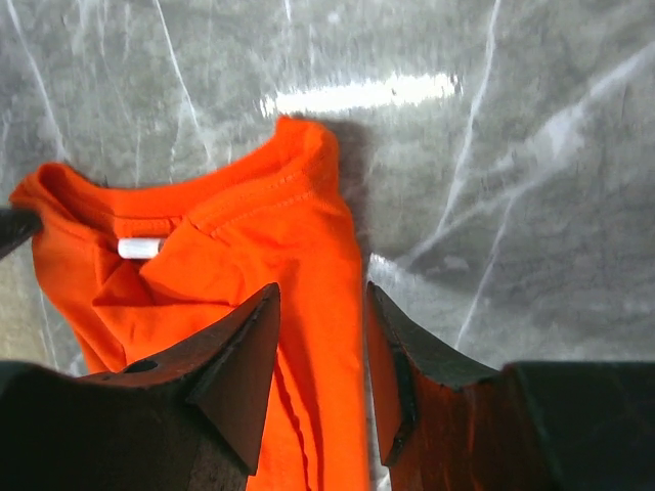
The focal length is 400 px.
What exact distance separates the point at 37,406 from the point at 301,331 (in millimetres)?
154

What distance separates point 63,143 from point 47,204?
0.037 m

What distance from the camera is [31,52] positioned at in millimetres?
224

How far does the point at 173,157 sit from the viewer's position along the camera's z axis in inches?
7.90

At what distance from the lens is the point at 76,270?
23.9 centimetres

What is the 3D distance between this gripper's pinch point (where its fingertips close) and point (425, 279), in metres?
0.042

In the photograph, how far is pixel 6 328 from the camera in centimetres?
37.1

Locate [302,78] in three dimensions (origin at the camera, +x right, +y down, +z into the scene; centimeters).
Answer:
(-1.3, -6.4, 15.6)

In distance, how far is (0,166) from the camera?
0.280m

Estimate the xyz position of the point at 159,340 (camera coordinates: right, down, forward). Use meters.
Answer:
(-0.093, 0.051, 0.212)

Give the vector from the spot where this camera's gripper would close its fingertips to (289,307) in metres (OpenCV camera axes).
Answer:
(-0.016, 0.011, 0.034)

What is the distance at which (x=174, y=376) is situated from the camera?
0.066 m

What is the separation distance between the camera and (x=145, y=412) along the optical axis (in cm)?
4.9

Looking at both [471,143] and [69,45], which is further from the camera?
[69,45]

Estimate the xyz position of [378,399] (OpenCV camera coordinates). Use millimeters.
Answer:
(11, 42, 107)

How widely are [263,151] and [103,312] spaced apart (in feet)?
0.416

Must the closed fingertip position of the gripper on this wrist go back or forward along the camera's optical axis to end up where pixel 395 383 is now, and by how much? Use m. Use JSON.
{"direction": "back", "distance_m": 0.075}

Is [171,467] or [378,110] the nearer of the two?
[171,467]

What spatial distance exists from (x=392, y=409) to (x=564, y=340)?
0.094 metres

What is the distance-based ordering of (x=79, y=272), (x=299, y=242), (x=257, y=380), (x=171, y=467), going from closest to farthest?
(x=171, y=467), (x=257, y=380), (x=299, y=242), (x=79, y=272)

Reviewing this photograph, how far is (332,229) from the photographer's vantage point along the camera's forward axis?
0.157 metres

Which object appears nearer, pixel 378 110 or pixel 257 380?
pixel 257 380

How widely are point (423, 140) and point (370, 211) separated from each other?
0.034m

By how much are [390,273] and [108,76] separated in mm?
173

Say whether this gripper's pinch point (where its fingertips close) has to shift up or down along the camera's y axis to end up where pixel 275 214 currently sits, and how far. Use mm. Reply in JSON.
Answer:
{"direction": "up", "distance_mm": 30}

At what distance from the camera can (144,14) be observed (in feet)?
0.591

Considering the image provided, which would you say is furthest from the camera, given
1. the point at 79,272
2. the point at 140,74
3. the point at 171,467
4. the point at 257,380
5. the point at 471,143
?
the point at 79,272
